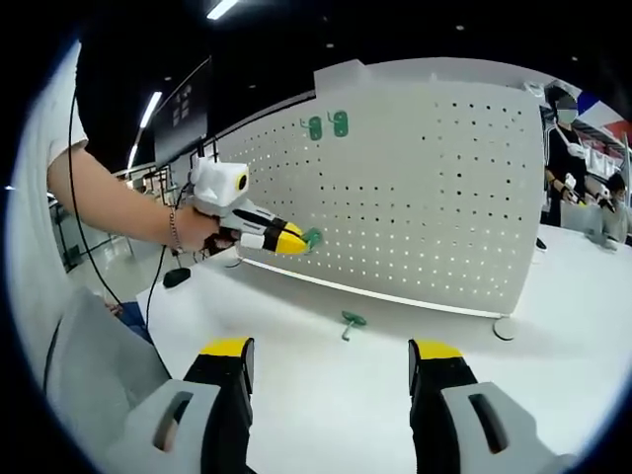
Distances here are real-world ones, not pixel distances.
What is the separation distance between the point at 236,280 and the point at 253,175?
10.44 inches

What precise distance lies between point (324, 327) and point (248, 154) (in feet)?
1.346

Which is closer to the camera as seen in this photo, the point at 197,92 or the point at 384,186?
the point at 384,186

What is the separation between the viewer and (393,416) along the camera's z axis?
16.4 cm

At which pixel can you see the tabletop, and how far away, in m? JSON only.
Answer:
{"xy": [326, 395], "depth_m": 0.204}

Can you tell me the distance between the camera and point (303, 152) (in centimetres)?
36.0

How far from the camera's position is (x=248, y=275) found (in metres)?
0.518

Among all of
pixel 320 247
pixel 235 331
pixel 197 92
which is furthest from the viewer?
pixel 197 92

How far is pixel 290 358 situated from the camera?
0.263 meters

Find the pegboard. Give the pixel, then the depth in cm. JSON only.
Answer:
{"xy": [425, 197], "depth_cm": 27.9}

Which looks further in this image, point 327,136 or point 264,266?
point 264,266

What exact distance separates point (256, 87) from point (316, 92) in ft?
3.912

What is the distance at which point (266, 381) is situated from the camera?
0.737 ft

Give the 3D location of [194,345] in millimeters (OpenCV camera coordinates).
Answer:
(-233, 178, 278)

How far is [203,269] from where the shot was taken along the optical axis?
572 mm

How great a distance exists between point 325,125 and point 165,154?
3.036 feet

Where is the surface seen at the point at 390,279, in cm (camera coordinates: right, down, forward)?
(11.3, 6.6, 36.0)

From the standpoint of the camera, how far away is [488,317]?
27.0cm

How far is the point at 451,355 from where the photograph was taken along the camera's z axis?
0.237ft
